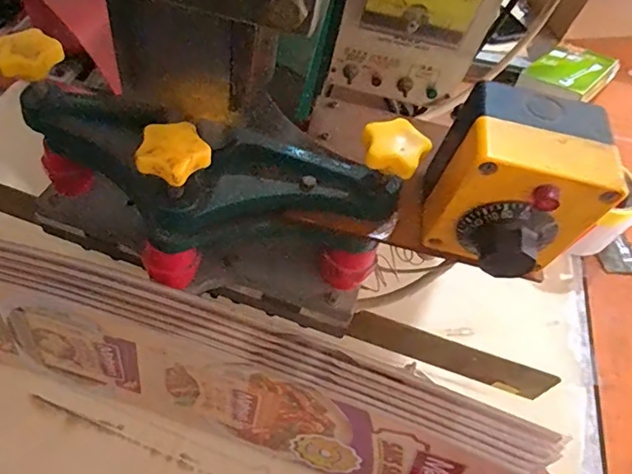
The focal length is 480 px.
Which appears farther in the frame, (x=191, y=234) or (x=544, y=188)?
(x=191, y=234)

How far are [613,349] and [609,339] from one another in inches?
0.40

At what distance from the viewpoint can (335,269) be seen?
1.104 feet

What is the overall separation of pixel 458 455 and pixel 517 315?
0.768ft

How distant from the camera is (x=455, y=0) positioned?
449 millimetres

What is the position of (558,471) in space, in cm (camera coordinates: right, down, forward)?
(19.3, 19.4, 42.6)

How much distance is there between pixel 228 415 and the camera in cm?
35.8

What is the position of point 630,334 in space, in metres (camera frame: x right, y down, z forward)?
(0.307, 0.099, 0.534)

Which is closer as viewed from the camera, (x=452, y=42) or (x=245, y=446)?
(x=245, y=446)

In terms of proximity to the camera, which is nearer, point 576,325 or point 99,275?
point 99,275

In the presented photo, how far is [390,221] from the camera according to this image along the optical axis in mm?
310

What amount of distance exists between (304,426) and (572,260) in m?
0.38

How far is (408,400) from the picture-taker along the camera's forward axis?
309 millimetres

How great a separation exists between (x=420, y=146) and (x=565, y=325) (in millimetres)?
332

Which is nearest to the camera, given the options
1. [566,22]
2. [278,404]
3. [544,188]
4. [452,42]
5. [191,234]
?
[544,188]

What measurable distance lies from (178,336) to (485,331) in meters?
0.31

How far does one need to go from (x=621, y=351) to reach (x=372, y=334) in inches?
10.71

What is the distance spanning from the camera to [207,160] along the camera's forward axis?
24.3 cm

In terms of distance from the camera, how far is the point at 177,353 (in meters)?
0.32

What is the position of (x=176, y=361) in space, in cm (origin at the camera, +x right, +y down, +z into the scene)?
(-10.0, 8.8, 32.6)

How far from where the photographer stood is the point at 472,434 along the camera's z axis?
0.996 feet

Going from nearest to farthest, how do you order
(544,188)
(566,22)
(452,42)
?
(544,188) → (452,42) → (566,22)

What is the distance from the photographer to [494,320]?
0.50 metres
